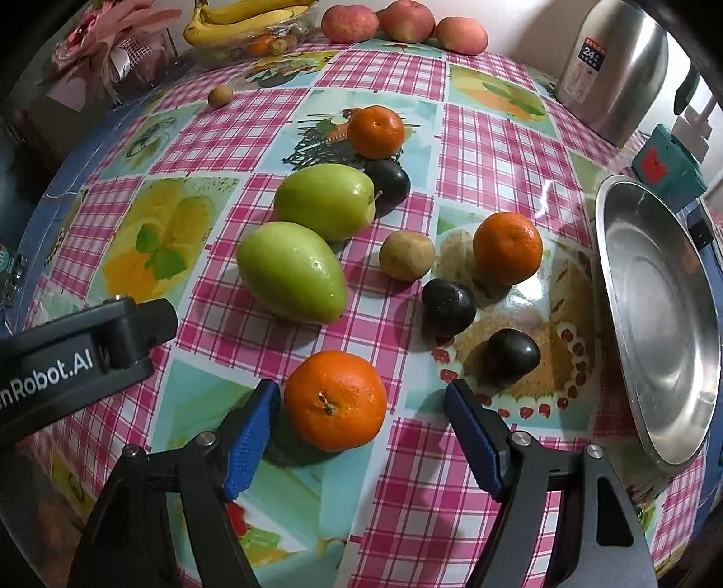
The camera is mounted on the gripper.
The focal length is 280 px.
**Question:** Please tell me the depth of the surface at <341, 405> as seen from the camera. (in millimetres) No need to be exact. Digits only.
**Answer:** 90

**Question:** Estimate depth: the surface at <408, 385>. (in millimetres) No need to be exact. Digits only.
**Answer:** 122

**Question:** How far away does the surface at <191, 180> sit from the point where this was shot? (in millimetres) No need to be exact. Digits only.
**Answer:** 168

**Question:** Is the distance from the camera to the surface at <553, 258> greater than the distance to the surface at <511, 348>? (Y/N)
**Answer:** Y

